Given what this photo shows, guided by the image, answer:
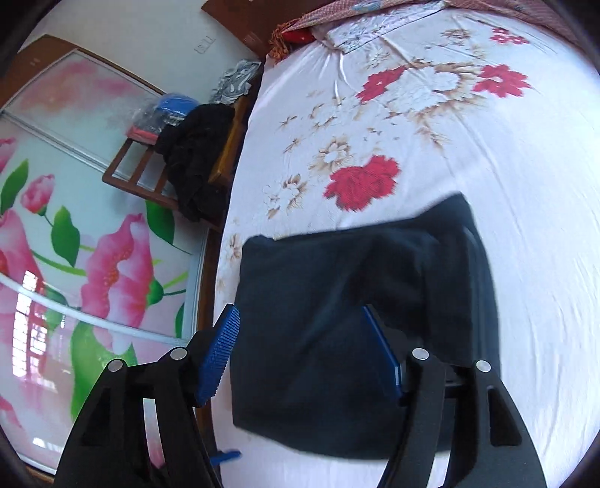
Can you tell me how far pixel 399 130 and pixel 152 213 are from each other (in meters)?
1.328

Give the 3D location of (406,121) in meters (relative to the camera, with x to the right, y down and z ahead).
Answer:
(0.151, -0.186, 0.269)

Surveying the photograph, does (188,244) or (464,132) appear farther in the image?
(188,244)

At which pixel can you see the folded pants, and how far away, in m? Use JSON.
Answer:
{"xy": [356, 300], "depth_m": 0.177}

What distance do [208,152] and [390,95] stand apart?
0.711 meters

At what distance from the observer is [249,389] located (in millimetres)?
228

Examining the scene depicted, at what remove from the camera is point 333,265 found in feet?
0.673

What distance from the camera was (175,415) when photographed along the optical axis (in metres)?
0.045

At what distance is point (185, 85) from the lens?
129.9 cm

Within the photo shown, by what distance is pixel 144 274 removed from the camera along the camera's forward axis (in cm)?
101.6

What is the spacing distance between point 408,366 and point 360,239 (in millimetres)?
132

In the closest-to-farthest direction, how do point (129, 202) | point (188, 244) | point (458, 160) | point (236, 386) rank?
point (458, 160)
point (236, 386)
point (129, 202)
point (188, 244)

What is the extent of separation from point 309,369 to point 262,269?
0.423 feet

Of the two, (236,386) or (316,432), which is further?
(236,386)

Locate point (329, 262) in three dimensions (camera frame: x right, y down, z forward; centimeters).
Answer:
(2.6, 1.0, 21.0)

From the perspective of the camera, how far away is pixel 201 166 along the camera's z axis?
0.778 m

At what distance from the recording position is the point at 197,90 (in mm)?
1361

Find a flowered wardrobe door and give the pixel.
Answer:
[75, 244]

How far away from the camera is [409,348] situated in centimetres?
7.5
